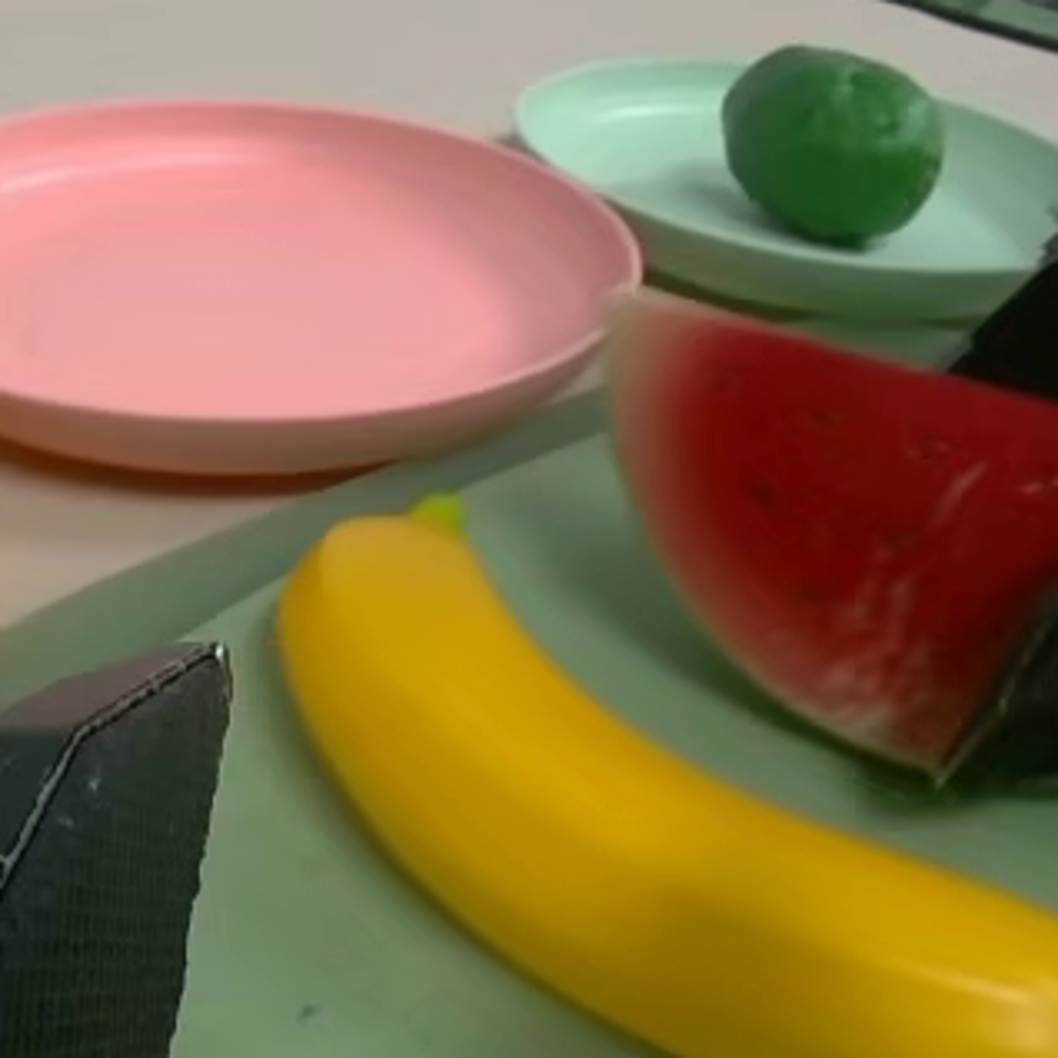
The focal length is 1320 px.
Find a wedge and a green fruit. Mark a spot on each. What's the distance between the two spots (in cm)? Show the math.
Wedge: at (870, 550), depth ~ 19.0 cm
Green fruit: at (830, 144), depth ~ 37.7 cm
Difference across the image ~ 12.6 cm
Depth difference = 37.7 - 19.0 = 18.7 cm
Distance = sqrt(difference across the image**2 + depth difference**2) = sqrt(12.6**2 + 18.7**2) = 22.5 cm
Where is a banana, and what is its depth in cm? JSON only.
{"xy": [703, 883], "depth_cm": 15.8}
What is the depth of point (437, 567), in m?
0.204
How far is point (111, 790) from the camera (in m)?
0.077
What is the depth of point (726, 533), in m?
0.201
